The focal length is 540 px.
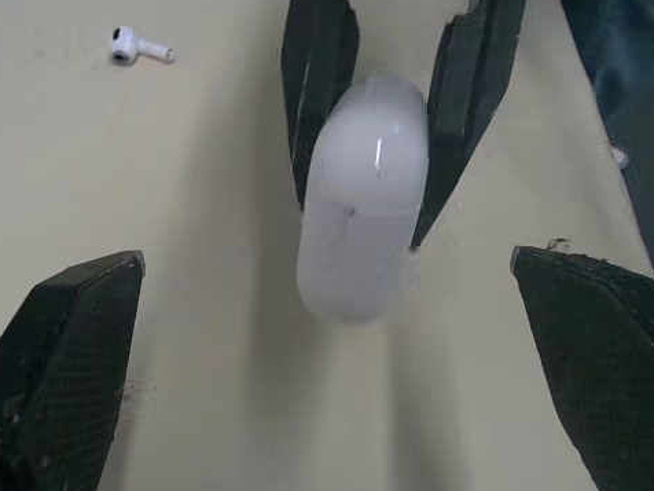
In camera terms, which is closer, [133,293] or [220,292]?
[133,293]

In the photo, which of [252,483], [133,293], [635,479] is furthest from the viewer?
[252,483]

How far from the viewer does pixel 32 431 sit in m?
0.06

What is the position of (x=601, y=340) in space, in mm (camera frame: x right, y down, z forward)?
(37, 13, 77)

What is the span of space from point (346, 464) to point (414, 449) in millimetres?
19

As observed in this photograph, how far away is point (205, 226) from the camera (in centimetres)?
19.5

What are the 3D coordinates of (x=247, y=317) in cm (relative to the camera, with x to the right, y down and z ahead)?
(-2.5, 2.3, 17.3)

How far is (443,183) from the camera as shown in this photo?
10.5cm

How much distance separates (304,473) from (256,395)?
2.5 centimetres

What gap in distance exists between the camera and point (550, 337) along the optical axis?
0.09m

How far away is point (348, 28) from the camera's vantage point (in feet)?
0.40

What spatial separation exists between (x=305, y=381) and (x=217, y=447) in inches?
1.23

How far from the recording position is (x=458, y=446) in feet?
0.51

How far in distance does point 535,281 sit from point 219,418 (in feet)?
0.32

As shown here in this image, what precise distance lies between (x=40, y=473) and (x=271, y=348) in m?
0.11

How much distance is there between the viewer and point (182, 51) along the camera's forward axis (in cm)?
25.9

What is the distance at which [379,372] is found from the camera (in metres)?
0.17

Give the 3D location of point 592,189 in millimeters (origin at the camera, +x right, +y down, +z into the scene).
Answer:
(110, -24, 230)

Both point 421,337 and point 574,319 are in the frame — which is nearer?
point 574,319

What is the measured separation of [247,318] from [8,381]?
114mm

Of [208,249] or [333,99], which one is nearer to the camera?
[333,99]

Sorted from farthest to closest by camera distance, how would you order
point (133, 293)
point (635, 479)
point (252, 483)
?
point (252, 483)
point (133, 293)
point (635, 479)

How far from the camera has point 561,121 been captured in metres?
0.26
